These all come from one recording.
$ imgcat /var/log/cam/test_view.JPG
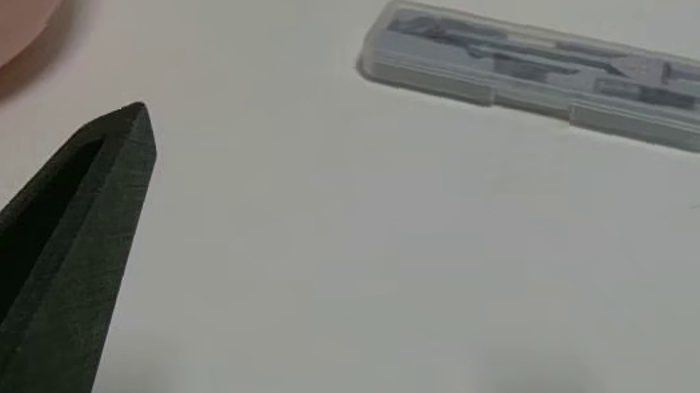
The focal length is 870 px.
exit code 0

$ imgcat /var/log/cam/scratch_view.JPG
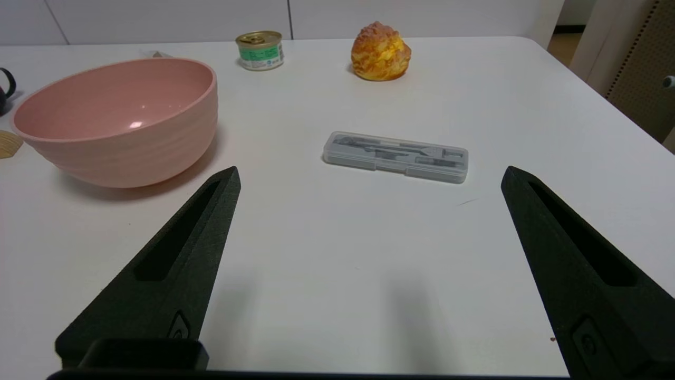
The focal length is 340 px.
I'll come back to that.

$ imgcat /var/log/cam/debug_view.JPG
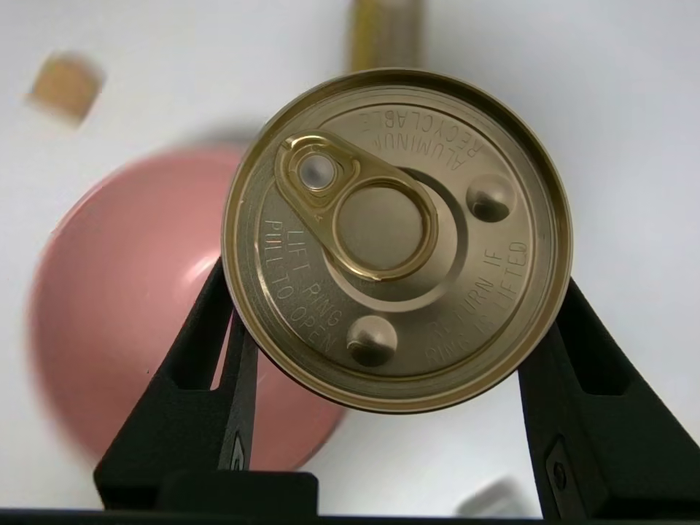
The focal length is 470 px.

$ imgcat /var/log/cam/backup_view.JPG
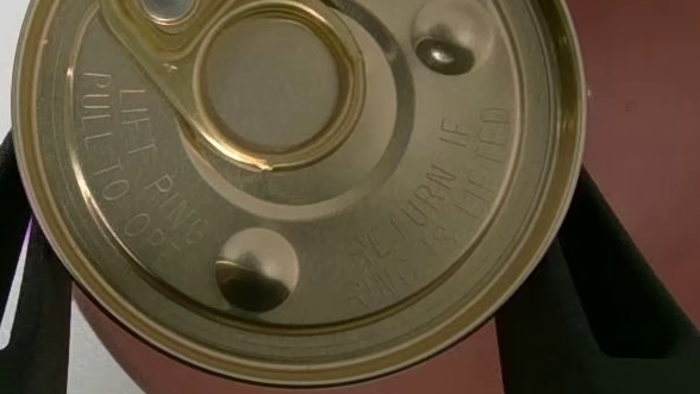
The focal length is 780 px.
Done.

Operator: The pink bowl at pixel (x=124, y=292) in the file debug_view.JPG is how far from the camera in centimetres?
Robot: Approx. 23.6 centimetres.
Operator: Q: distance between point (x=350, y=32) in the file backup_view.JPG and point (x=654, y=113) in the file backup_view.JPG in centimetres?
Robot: Approx. 11.0 centimetres.
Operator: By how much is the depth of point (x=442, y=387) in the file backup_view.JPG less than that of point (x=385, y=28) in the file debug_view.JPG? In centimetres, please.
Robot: 12.2 centimetres.
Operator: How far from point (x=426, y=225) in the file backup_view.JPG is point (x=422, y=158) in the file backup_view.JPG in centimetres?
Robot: Approx. 0.8 centimetres.
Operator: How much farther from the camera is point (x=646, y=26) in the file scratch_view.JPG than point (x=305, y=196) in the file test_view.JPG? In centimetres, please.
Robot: 78.9 centimetres.
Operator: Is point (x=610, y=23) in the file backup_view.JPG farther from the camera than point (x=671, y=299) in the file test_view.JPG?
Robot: No.
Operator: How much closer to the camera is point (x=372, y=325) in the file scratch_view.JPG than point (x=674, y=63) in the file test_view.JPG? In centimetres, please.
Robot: 10.2 centimetres.
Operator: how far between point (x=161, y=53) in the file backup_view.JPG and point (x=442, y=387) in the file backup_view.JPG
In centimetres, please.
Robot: Approx. 9.9 centimetres.
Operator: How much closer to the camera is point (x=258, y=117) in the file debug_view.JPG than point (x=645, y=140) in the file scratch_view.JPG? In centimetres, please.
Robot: 4.6 centimetres.
